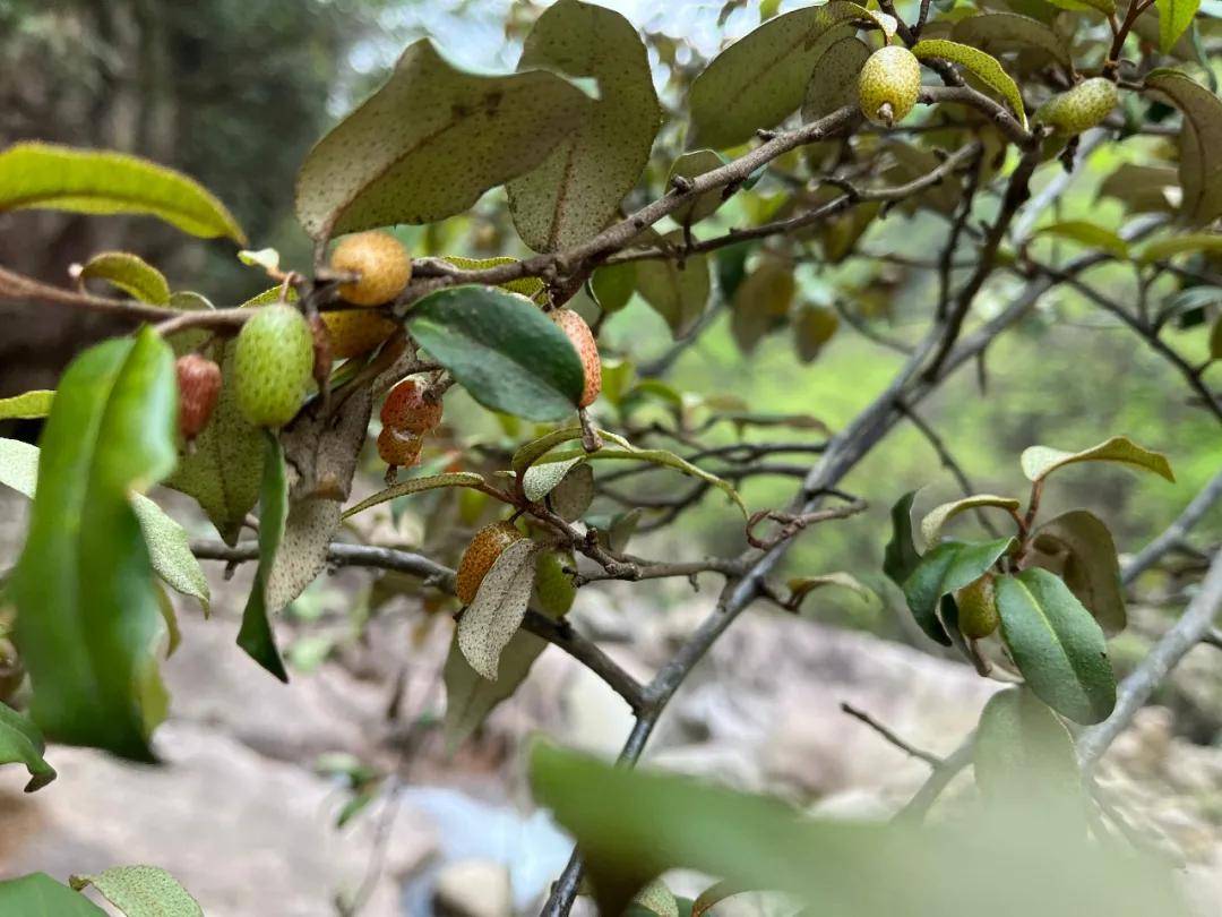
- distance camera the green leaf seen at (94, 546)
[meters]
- 0.14m.
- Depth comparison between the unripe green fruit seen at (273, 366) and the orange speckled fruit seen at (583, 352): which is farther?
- The orange speckled fruit.
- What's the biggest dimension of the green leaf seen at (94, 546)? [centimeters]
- 5cm.
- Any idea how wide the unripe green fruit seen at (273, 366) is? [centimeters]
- 1cm.
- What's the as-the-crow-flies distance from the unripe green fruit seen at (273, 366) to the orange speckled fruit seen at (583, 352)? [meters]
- 0.05m.
